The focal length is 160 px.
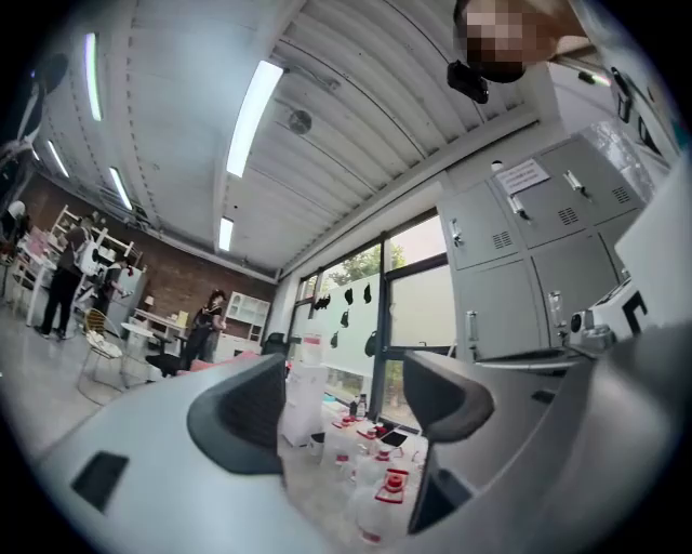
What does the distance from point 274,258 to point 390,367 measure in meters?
3.604

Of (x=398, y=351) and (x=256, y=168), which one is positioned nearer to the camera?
(x=398, y=351)

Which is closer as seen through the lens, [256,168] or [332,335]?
[256,168]

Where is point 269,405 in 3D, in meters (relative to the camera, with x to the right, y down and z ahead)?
(-0.038, 0.062, 0.062)

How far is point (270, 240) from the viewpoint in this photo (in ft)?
10.545

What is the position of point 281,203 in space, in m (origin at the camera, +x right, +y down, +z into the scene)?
(-1.018, -1.123, 2.301)

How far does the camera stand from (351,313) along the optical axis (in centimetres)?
223.1

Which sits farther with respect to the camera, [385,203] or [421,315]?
[385,203]

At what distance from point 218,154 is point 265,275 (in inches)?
127.12

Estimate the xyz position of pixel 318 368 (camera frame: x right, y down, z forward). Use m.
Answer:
(-0.294, 0.928, 1.505)

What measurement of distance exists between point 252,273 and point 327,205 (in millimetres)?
2891

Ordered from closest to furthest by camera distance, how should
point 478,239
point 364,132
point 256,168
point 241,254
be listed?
1. point 478,239
2. point 364,132
3. point 256,168
4. point 241,254

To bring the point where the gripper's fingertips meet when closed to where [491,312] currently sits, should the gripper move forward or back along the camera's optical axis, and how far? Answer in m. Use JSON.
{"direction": "forward", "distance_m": 0.346}

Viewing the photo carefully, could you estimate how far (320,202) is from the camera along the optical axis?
2261mm

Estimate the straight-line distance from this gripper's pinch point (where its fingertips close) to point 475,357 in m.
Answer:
0.590

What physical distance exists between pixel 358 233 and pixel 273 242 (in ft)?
6.559

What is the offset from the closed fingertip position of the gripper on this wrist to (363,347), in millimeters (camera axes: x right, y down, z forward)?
(184, 793, 1725)

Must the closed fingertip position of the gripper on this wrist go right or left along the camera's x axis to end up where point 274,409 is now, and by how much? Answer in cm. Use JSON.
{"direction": "left", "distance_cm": 4.5}

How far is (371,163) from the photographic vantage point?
1.645m

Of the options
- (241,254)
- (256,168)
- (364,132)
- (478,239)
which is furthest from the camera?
(241,254)

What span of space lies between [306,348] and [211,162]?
268.5cm

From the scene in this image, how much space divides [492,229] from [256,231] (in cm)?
345.7

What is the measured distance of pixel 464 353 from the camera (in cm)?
48.0

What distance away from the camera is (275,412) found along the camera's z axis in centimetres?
6.5

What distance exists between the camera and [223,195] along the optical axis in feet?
6.314

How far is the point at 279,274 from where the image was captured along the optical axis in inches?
173.13

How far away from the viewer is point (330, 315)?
2613mm
